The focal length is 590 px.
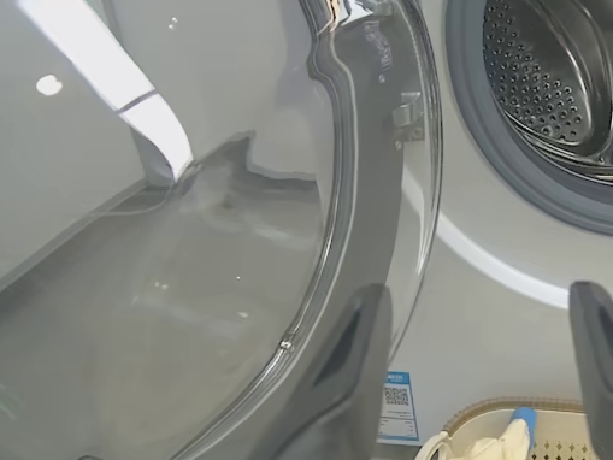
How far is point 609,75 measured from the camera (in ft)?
1.46

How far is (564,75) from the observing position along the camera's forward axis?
0.46 metres

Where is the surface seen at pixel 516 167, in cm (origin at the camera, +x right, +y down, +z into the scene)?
(17.5, -5.2, 47.7)

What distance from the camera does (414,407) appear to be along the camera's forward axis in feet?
2.04

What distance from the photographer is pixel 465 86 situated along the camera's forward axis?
1.516ft

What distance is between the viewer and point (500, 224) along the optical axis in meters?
0.51

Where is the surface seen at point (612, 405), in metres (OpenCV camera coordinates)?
(0.043, 0.026, 0.076)

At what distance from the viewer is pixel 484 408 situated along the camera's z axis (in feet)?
1.75

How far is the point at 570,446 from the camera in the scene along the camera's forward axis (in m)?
0.52

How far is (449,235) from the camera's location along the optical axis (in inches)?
20.28

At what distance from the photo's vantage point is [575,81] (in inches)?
17.92

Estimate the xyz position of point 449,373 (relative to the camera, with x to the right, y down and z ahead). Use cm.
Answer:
(14.3, 14.9, 58.1)

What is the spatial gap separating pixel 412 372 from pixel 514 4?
36.6 cm
